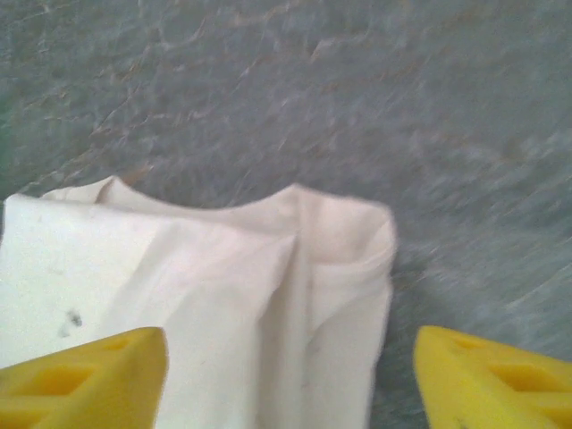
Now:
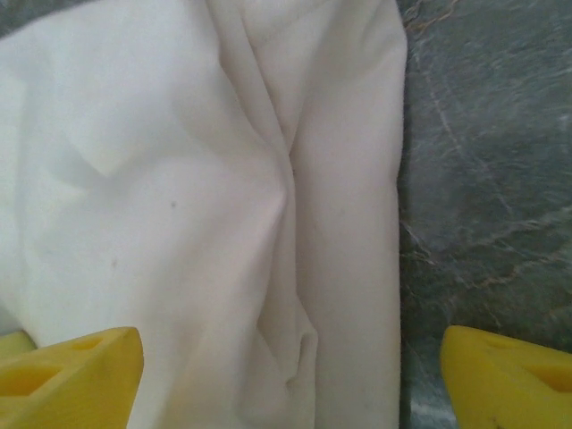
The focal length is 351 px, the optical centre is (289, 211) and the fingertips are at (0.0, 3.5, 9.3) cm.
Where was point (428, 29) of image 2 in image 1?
[404, 289]
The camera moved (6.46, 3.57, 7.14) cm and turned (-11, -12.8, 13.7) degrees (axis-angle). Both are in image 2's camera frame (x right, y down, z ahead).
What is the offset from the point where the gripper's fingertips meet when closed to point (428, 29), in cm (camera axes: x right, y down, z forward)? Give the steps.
In image 1: (404, 289)
Lens distortion: small
Without the rotation = (404, 289) rotated by (11, 12.8, -13.7) degrees = (505, 184)
Parallax in y = 184 - 29 = 155 px
Pixels from centre = 184 - 211 = -27 px
Depth = (focal length * move down - pixels from centre * move ahead) / parallax = (351 * 3.57 - (-27) * 7.14) / 155 = (1253.07 - (-192.78)) / 155 = 1445.85 / 155 = 9.3 cm
Right of the camera = (x - centre x) * depth / focal length = (428 - 289) * 9.3 / 351 = 3.7 cm
Down from the camera = (y - centre y) * depth / focal length = (29 - 211) * 9.3 / 351 = -4.8 cm
Offset = (right, down, depth) - fingertips = (3.7, -4.8, 9.3) - (0.0, 3.5, 9.3) = (3.7, -8.3, 0.0) cm
Is that point where the fingertips would close? no
